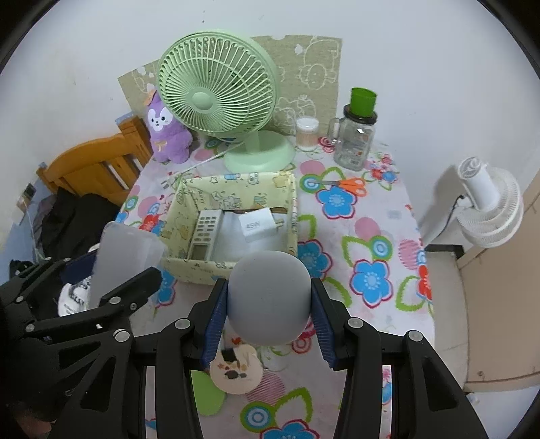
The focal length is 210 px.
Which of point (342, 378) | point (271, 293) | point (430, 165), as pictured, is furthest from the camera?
point (430, 165)

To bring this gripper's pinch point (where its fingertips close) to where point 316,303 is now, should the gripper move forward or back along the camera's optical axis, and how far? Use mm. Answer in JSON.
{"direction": "back", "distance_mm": 34}

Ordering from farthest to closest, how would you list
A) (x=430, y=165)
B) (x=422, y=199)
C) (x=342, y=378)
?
(x=422, y=199)
(x=430, y=165)
(x=342, y=378)

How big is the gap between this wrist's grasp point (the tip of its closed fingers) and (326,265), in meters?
0.22

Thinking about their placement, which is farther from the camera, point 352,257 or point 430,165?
point 430,165

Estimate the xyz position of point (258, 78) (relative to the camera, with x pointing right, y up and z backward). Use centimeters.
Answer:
(-1.4, 21.1, -23.1)

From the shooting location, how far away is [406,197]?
387 mm

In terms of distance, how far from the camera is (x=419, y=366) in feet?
0.15

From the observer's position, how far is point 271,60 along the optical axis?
21.7 cm

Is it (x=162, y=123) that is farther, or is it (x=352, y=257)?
(x=162, y=123)

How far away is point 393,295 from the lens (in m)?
0.29

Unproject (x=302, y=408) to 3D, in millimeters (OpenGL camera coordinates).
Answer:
(49, -254, -214)

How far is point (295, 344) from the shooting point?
26.9cm

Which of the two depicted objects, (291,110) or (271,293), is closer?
(271,293)

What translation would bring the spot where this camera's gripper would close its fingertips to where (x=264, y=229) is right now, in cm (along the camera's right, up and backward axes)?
(-0.8, 3.9, -20.9)

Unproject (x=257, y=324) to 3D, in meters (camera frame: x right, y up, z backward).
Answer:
(-0.006, -0.049, -0.102)

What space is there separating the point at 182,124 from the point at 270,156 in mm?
244

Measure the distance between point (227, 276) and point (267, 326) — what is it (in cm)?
17.3

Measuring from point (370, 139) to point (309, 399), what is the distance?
0.47 metres

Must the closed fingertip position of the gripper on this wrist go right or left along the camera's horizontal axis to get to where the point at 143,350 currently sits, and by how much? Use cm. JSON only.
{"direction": "left", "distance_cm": 4.9}

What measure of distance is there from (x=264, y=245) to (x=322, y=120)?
1.228ft

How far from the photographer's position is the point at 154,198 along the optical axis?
45.4cm

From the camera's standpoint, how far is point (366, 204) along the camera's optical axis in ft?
1.26

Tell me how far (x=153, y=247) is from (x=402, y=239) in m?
0.39

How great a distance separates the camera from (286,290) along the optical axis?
106mm

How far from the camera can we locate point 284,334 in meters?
0.10

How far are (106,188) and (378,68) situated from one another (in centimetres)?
110.9
